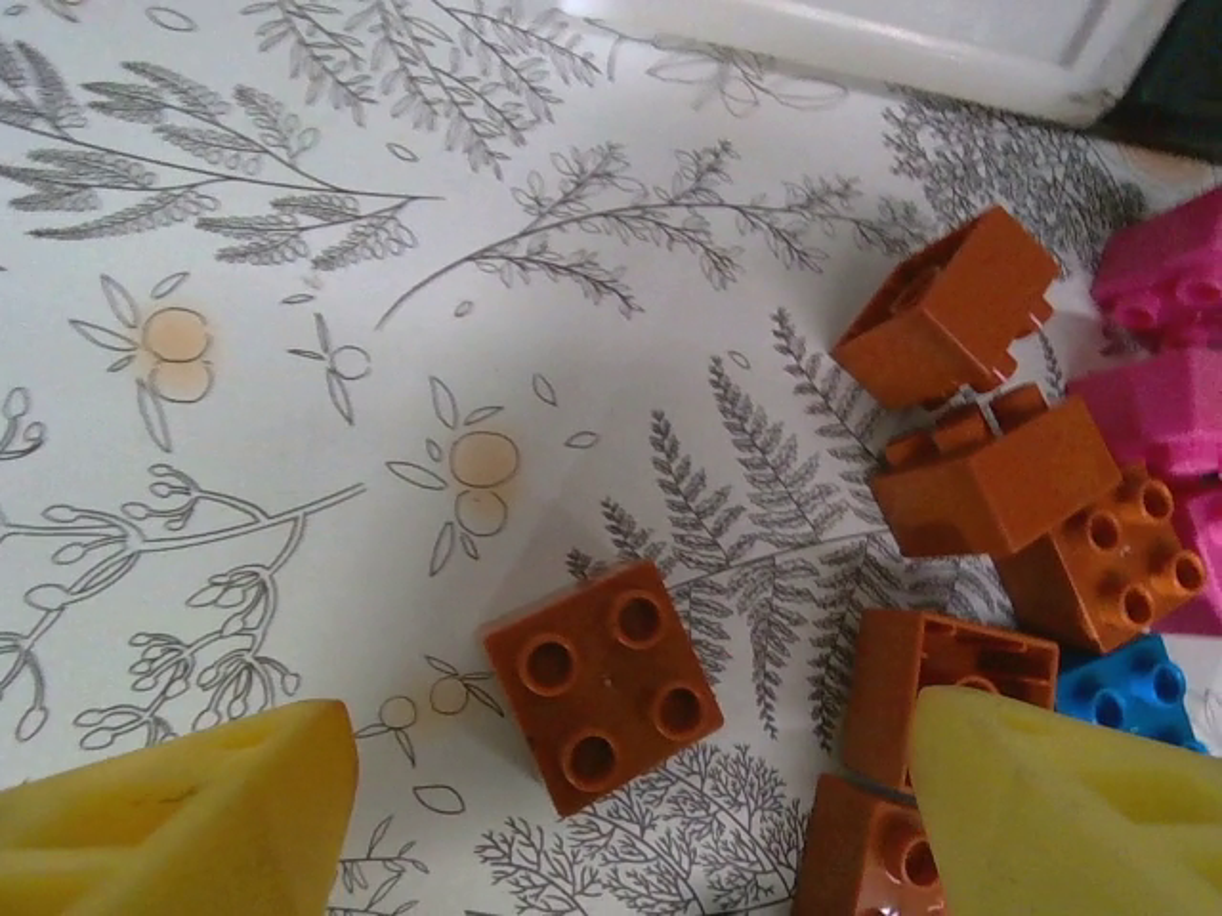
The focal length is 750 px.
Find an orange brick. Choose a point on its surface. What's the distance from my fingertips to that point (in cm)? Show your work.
Where the fingertips would meet: pixel (631, 731), depth ≈ 9.4 cm
Orange brick: pixel (602, 684), depth ≈ 12.4 cm
Forward = object depth − fingertip depth = 12.4 − 9.4 = 3.0 cm
Right of the fingertips ≈ -0.4 cm
Down from the fingertips ≈ 0.3 cm
Straight-line distance = √(forward² + right² + down²) = √(3.0² + (-0.4)² + 0.3²) = 3.0 cm
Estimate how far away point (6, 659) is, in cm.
11.6
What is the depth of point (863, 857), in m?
0.129
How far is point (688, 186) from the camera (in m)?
0.162
